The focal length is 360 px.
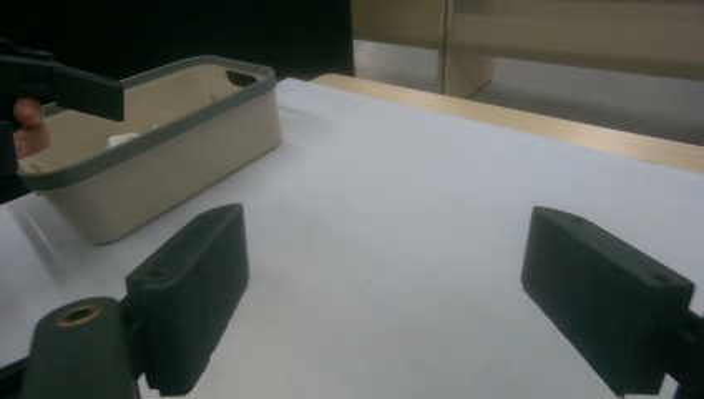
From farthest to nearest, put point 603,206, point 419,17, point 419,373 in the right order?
point 419,17, point 603,206, point 419,373

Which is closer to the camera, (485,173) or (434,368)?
(434,368)

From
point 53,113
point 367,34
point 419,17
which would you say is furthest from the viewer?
point 367,34

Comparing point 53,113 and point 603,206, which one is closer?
point 603,206

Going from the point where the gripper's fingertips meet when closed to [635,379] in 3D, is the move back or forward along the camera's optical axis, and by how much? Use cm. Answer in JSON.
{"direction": "back", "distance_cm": 4.9}

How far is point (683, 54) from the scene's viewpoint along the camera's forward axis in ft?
3.881

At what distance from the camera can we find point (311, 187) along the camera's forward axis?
0.385m

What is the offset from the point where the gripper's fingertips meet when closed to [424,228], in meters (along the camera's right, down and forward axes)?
(0.055, 0.019, 0.205)

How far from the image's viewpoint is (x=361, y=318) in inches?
9.93

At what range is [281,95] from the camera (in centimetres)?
60.0

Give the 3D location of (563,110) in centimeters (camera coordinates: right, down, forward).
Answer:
(106.7, -44.7, 180.5)

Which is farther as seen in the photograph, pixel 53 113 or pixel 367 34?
pixel 367 34

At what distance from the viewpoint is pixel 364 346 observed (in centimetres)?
23.6

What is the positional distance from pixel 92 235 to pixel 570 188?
0.451 m

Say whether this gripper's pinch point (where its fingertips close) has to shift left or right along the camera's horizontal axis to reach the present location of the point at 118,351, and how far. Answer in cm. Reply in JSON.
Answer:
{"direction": "left", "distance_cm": 3.3}

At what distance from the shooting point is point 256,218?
0.352m

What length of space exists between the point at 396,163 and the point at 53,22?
0.927 metres

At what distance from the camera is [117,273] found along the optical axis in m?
0.312

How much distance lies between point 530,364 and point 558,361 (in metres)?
0.017

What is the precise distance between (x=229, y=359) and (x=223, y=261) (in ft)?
0.675

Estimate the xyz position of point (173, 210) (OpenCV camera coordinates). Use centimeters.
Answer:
(-18.7, 1.1, 37.8)

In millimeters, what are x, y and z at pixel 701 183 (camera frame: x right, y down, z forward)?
(319, -14, 327)

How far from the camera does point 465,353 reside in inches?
8.85

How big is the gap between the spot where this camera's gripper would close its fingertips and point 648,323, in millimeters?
68

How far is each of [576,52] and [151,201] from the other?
1.586 m

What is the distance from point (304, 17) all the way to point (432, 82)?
3.949ft

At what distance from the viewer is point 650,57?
124.4cm
